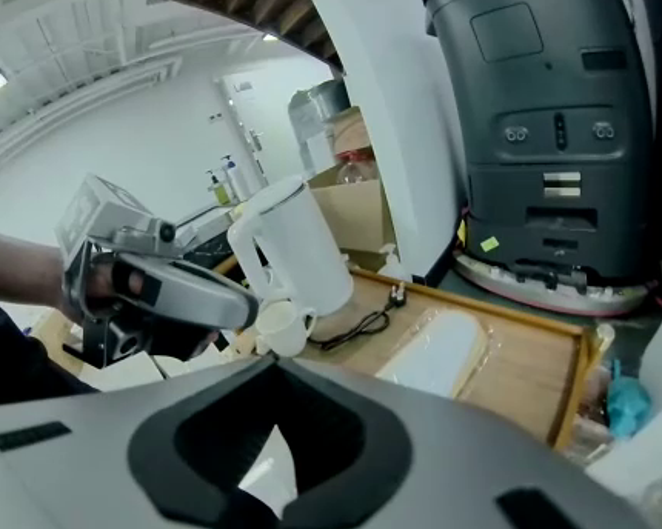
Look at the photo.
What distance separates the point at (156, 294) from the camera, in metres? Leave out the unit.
0.120
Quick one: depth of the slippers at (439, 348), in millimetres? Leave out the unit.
308
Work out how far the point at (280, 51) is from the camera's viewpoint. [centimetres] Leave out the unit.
286.4
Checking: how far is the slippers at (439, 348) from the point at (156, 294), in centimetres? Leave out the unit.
33.2
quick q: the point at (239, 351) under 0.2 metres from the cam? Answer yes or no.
No
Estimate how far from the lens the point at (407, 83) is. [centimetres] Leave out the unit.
63.7
